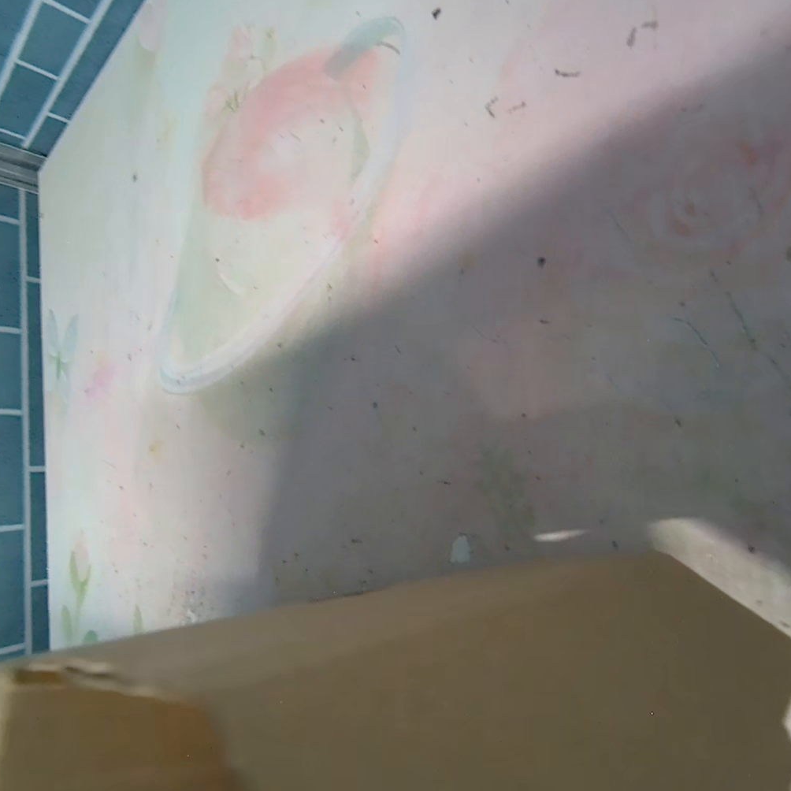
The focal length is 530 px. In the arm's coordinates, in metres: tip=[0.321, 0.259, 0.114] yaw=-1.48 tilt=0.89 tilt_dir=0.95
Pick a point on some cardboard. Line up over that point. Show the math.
Cardboard: pixel (378, 705)
Where the gripper would land: (634, 616)
Gap right in the image: about 0.015 m, ignoring height (the point only appears left of the landing spot because of the viewpoint)
Gap up in the image: about 0.016 m, ignoring height (the point only appears below the landing spot because of the viewpoint)
Image right, in the arm's axes = (cos(yaw), sin(yaw)) = (cos(-1.48), sin(-1.48)) = (0.091, -0.996)
Image up, in the arm's axes = (-sin(yaw), cos(yaw)) = (0.996, 0.091)
Move = gap right * image right + gap up * image up = 0.015 * (0.091, -0.996) + 0.016 * (0.996, 0.091) = (0.017, -0.013) m
Target = tip + move = (0.321, 0.259) + (0.017, -0.013) = (0.338, 0.246) m
Distance to move = sqrt(0.017^2 + (-0.013)^2) = 0.021 m
Lined up already (within 0.02 m)? 0.021 >= 0.02, so no
